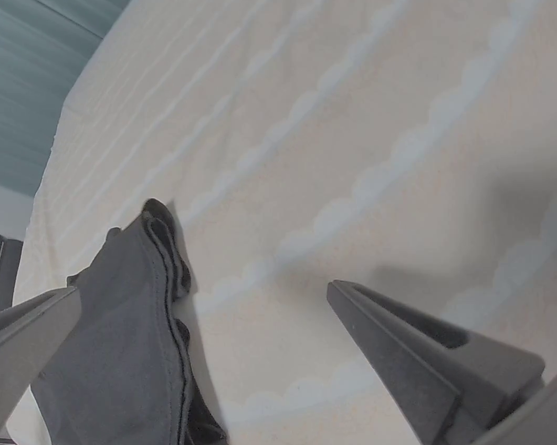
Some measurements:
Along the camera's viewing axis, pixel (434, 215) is 13 centimetres out.
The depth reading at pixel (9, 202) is 156 centimetres.
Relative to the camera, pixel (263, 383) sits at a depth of 15 centimetres.
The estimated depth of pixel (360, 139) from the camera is 16 centimetres.
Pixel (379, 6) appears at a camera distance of 16 centimetres.
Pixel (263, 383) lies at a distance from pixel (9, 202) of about 259 centimetres.
